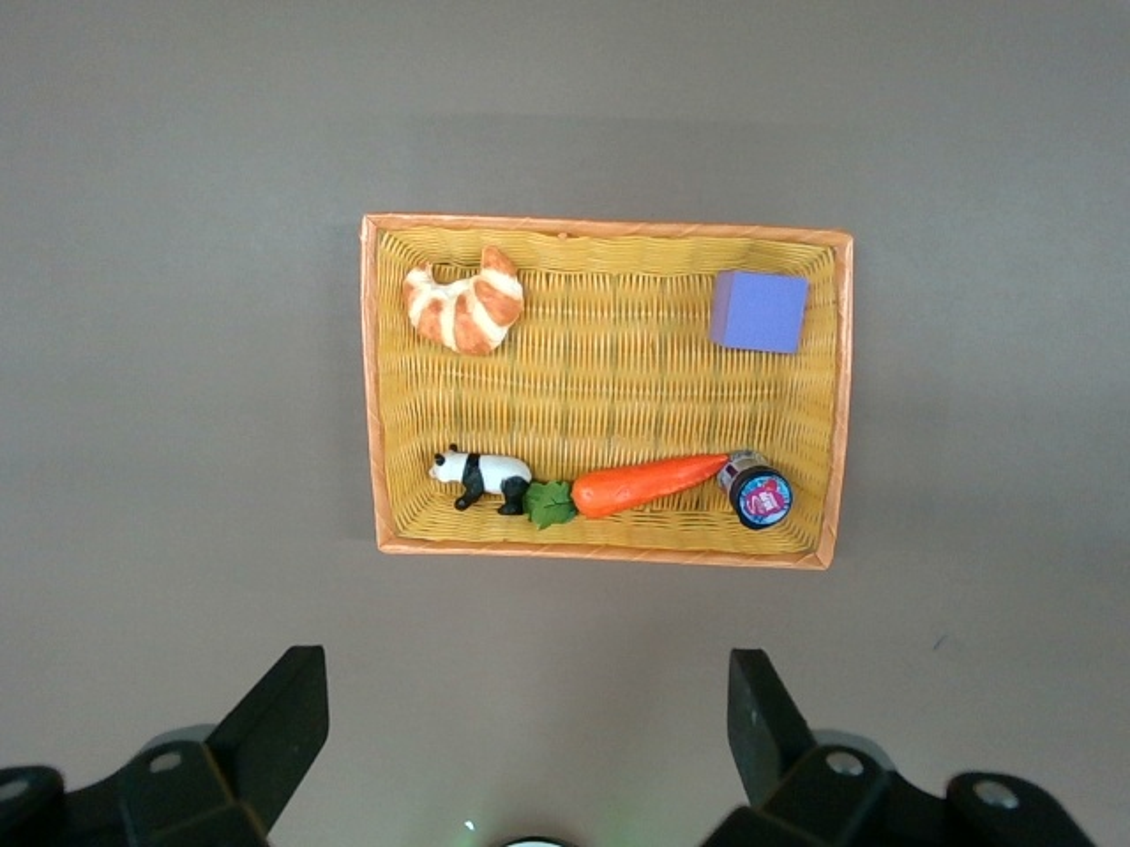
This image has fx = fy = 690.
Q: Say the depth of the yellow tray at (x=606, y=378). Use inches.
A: 24.5 inches or so.
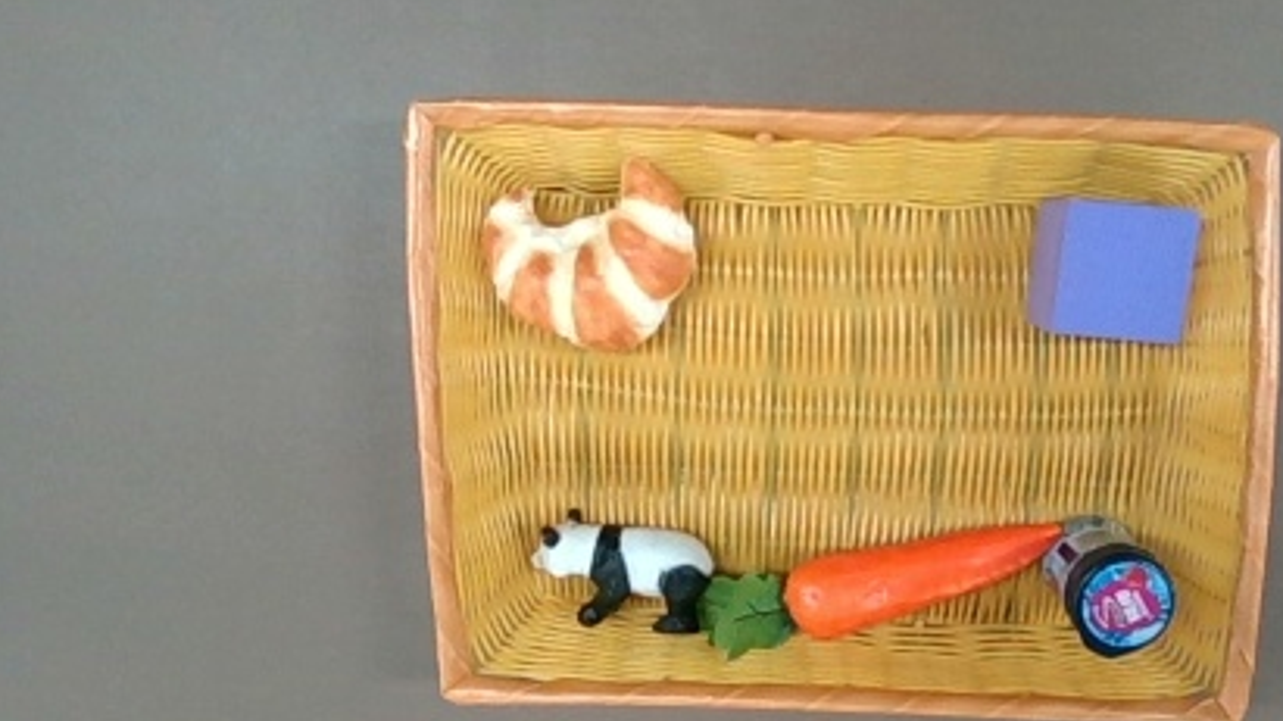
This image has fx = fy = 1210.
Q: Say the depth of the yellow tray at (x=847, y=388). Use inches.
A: 24.4 inches or so.
